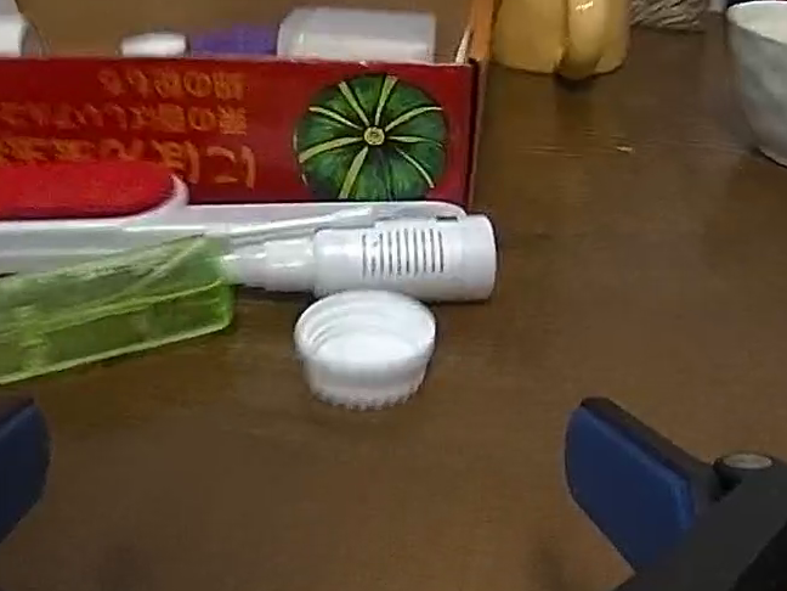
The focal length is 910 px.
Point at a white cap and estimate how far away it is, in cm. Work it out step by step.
Location: (366, 347)
Edge pixels: (294, 350), (435, 350)
Size in the image = 435 - 294 = 141 px
Actual size ≈ 4.1 cm
Distance = focal length * actual size / size in the image = 910 * 4.1 / 141 = 26.5 cm
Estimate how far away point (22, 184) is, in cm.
33.8
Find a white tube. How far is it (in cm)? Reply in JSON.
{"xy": [396, 255], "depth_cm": 29.5}
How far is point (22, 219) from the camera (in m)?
0.319
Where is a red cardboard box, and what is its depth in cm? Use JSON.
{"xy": [129, 134], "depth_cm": 35.9}
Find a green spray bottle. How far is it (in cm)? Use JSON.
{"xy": [80, 322], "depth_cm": 26.6}
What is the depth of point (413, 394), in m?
0.265
